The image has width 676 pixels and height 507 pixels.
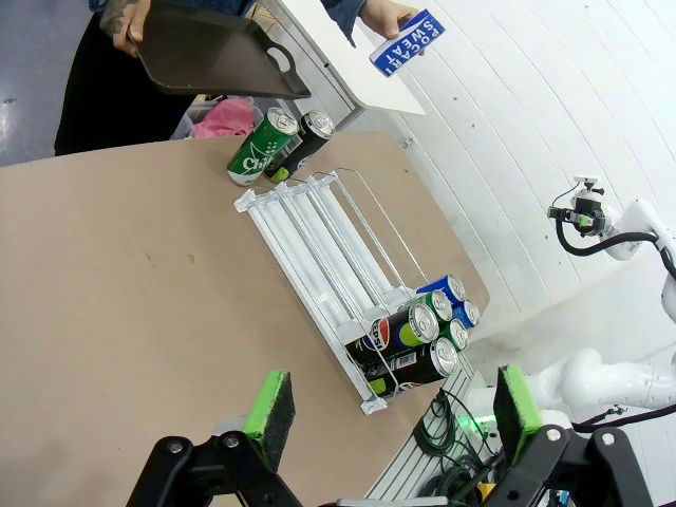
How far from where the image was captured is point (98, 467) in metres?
0.278

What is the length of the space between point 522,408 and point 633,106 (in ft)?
5.821

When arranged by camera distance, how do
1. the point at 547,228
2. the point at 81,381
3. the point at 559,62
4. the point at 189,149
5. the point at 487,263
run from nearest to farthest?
the point at 81,381
the point at 189,149
the point at 559,62
the point at 547,228
the point at 487,263

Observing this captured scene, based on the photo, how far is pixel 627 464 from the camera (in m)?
0.067

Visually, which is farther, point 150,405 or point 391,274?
point 391,274

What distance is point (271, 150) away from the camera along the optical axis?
525 mm

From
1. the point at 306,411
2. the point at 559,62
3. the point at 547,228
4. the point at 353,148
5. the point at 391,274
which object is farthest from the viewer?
the point at 547,228

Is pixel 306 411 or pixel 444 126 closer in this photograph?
pixel 306 411

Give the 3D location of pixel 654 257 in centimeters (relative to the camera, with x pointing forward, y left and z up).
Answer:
(133.0, -145.4, 0.7)

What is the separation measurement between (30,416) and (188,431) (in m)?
0.173

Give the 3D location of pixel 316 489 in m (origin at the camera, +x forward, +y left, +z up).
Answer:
(0.431, 0.027, -0.297)

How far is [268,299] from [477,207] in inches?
59.44

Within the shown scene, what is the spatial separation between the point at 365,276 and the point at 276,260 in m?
0.188

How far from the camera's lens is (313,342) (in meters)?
0.541

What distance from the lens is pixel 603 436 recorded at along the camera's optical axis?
8.0cm

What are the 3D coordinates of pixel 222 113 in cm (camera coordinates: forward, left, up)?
(167.2, 54.4, 68.6)

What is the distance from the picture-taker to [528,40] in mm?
1363

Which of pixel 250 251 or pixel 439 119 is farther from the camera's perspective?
pixel 439 119

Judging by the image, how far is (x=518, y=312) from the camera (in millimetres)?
1830

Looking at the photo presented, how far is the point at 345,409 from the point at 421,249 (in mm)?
477

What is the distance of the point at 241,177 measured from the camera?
564 millimetres

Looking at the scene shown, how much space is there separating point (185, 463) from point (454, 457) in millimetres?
959

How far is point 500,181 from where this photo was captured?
5.477ft
